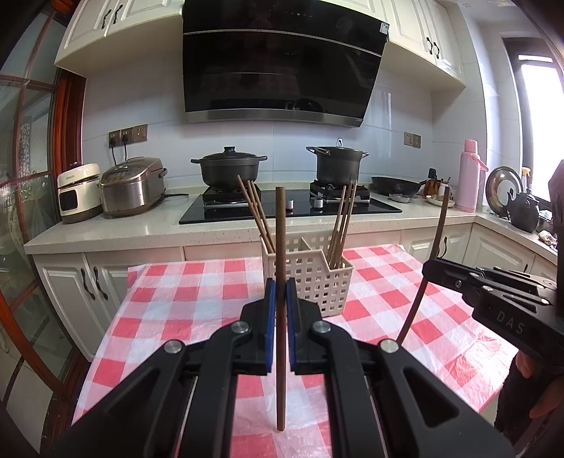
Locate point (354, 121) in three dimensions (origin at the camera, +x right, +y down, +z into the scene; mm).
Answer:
(394, -593, 1009)

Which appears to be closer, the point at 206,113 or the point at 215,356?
the point at 215,356

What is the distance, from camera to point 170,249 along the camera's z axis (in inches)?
21.87

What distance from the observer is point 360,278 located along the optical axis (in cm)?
50.6

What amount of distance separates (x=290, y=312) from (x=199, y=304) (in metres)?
0.378

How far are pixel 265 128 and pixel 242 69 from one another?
13.91 inches

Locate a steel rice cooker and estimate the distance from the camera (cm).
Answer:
(132, 186), 65.4 cm

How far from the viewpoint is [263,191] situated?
103.9 centimetres

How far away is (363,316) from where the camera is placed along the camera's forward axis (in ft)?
1.231

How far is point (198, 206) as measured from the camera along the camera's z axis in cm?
77.2

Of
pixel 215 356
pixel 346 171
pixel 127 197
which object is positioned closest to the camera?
pixel 215 356

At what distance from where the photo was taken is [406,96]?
1103mm

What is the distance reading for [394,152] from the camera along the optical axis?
122.9 centimetres

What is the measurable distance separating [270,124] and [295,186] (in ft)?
1.175

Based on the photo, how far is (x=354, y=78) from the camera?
81.1 cm

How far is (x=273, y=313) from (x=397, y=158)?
4.872 feet

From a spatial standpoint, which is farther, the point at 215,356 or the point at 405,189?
the point at 405,189

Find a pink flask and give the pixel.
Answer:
(470,176)

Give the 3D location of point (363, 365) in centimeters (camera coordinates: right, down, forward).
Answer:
(3.0, 4.9, 6.5)
